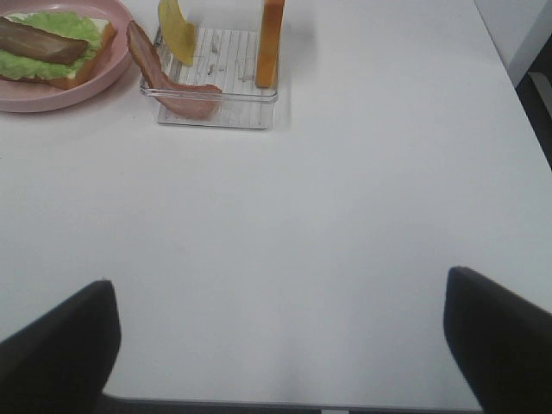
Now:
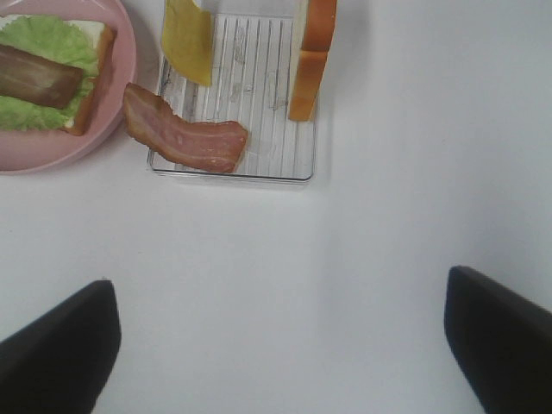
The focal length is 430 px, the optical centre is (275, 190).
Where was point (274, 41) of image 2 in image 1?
[243, 43]
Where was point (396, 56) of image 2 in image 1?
[336, 54]
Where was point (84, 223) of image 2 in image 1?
[72, 153]
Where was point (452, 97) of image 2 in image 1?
[381, 78]
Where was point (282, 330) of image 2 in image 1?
[252, 230]
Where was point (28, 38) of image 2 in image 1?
[45, 24]
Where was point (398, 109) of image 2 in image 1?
[341, 84]
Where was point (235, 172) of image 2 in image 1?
[210, 120]
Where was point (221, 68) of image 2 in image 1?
[200, 57]
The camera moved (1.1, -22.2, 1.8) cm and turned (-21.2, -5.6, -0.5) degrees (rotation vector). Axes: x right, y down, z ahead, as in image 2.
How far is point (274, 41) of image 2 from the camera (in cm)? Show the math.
Match in image 1: (243, 43)
Lens distortion: small
With the camera's turn undone = (243, 43) rotated by (21.2, 5.6, 0.5) degrees = (285, -171)
Parallax in y = -171 − 41 = -212 px
Pixels from centre = -171 − 190 = -361 px
Depth = (focal length × move down − pixels from centre × move ahead) ÷ parallax = (430 × (-22.2) − (-361) × 1.8) ÷ (-212) = (-9546 − (-649.8)) ÷ (-212) = -8896.2 ÷ (-212) = 42.0 cm
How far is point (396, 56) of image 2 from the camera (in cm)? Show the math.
Match in image 1: (336, 54)
Lens distortion: small
With the camera's turn undone = (336, 54) rotated by (21.2, 5.6, 0.5) degrees = (401, -160)
Parallax in y = -160 − 56 = -216 px
Pixels from centre = -160 − 190 = -350 px
Depth = (focal length × move down − pixels from centre × move ahead) ÷ parallax = (430 × (-22.2) − (-350) × 1.8) ÷ (-216) = (-9546 − (-630)) ÷ (-216) = -8916 ÷ (-216) = 41.3 cm
